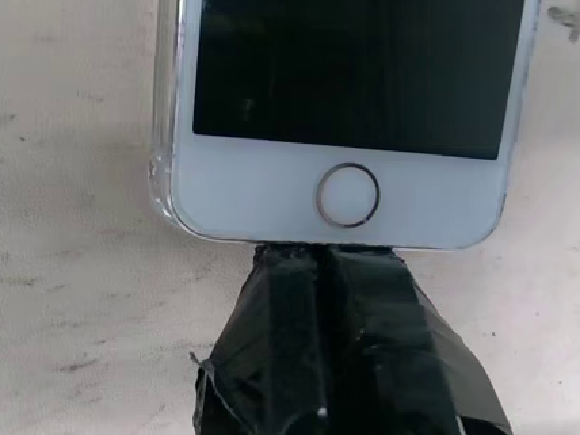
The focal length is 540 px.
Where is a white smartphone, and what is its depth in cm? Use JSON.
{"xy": [344, 38], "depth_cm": 7.6}
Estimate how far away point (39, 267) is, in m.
0.094
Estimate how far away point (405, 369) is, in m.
0.061
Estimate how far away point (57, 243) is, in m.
0.093
